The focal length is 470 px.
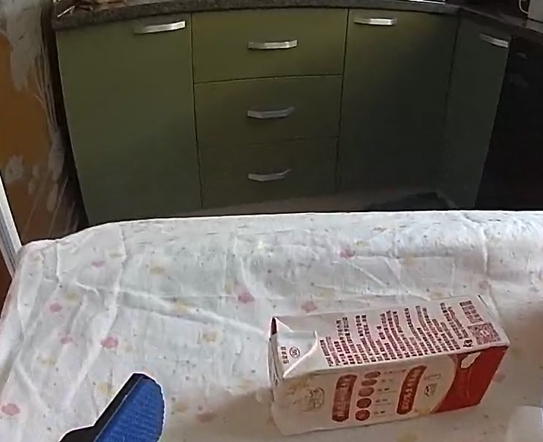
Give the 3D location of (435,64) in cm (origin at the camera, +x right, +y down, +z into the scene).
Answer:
(52.3, -52.6, 141.7)

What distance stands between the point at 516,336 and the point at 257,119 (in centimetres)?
122.9

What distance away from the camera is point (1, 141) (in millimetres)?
844

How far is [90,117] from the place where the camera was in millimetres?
1303

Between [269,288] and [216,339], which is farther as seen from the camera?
[269,288]

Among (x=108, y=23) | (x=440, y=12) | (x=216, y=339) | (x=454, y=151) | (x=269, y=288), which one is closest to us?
(x=216, y=339)

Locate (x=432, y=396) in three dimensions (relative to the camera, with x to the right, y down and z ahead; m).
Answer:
(0.080, 0.089, 0.214)

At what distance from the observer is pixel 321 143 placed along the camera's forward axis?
149.6 cm

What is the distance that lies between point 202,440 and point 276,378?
0.058 m

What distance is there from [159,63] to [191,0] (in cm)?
20.1

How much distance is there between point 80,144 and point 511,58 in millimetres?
1287

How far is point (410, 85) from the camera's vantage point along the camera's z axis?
1443 mm

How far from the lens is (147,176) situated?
1438 mm

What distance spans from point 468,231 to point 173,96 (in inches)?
45.63

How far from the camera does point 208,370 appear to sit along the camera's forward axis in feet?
0.827

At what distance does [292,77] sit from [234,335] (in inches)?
47.52

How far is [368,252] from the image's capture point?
0.310 meters

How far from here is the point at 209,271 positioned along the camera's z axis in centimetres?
30.2

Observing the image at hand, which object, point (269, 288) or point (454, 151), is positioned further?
point (454, 151)

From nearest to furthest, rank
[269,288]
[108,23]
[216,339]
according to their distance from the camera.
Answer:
[216,339], [269,288], [108,23]

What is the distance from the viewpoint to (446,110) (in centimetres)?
151.2

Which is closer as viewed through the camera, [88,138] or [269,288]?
[269,288]

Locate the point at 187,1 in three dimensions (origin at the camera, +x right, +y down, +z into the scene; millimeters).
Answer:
(-254, -613, 1202)
